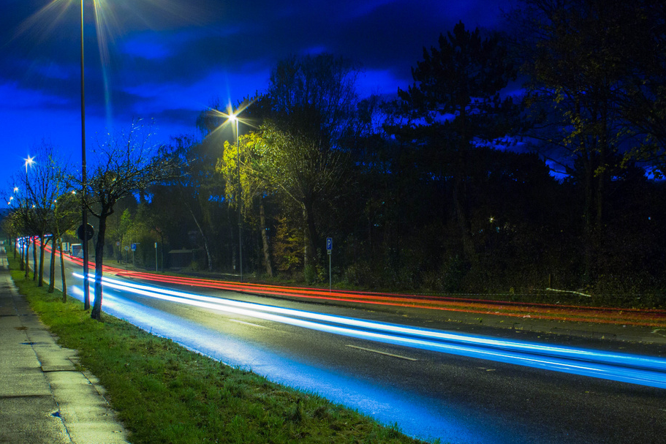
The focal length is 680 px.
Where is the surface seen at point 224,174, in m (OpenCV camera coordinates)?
(-8.64, -3.70, 53.85)

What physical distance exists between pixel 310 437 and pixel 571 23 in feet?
62.9

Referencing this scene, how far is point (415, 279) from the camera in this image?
3479cm

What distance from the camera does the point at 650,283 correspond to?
77.0 ft

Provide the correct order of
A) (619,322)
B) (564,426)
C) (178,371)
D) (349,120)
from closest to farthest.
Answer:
(564,426), (178,371), (619,322), (349,120)

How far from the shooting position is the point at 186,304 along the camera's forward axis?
1264 inches

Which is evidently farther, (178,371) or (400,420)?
(178,371)

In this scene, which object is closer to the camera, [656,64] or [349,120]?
[656,64]

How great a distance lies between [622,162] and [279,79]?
25.8 meters

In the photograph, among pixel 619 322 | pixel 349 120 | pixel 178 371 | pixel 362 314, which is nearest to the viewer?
pixel 178 371

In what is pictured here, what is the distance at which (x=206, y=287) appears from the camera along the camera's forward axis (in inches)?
1818

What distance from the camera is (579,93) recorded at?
2368 centimetres

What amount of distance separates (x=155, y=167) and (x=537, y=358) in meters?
16.0

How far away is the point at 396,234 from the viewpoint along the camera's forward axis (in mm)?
41124

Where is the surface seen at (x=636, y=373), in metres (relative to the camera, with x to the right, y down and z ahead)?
(5.20, 2.61, 11.72)

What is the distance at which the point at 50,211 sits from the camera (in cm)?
4250

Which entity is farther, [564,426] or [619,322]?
[619,322]

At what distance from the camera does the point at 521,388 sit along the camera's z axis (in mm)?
10553

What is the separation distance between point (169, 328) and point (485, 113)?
2113 cm

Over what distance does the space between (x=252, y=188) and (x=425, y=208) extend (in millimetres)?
11490

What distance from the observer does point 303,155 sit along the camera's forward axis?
130 feet

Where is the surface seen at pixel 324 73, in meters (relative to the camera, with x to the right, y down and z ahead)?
(-0.53, -8.80, 41.73)

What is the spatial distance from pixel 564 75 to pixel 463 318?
28.6 ft
